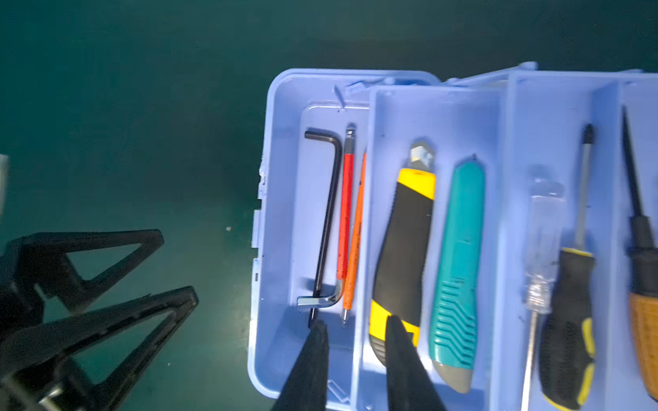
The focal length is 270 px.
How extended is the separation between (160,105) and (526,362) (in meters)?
0.43

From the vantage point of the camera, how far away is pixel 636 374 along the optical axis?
0.498 ft

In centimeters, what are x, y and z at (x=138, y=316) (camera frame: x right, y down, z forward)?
(-10.5, 5.7, 16.3)

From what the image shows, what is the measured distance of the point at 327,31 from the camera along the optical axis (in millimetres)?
294

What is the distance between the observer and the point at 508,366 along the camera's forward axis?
165 mm

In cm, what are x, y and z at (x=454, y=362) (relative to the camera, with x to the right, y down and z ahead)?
(9.2, 10.6, 19.5)

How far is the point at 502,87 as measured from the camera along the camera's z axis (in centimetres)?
16.4

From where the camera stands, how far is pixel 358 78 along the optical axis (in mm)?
221

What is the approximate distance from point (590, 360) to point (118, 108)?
0.50m

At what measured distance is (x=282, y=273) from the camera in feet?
0.96

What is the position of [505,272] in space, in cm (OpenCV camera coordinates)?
(10.6, 3.7, 15.5)

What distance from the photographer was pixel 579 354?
0.14 meters

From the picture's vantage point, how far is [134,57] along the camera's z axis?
346mm

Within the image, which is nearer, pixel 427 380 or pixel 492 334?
pixel 427 380

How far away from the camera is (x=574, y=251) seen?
0.15 m

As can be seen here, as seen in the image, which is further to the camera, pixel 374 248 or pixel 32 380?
pixel 374 248

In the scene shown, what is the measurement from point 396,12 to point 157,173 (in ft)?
1.10

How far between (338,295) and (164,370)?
0.773 ft

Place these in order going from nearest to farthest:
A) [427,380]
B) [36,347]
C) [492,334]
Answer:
[427,380] → [36,347] → [492,334]

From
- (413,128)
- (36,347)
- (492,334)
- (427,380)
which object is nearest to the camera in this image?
(427,380)

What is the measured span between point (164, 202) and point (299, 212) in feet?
0.56

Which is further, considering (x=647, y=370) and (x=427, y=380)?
(x=647, y=370)

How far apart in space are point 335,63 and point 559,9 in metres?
0.24
